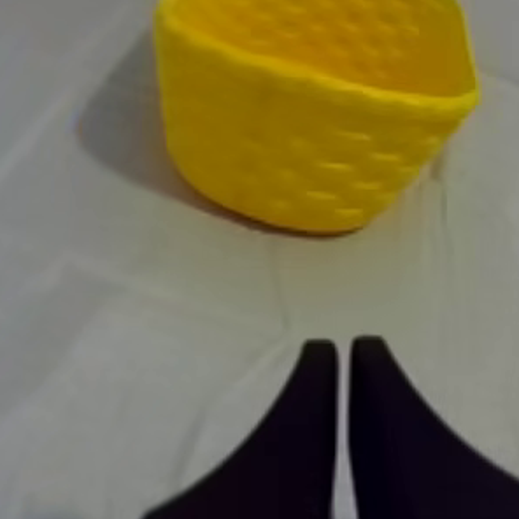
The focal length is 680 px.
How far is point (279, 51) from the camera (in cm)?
55.1
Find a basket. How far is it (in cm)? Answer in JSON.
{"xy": [319, 86], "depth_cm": 33.7}
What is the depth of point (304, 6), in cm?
53.1
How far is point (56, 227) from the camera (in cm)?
37.9
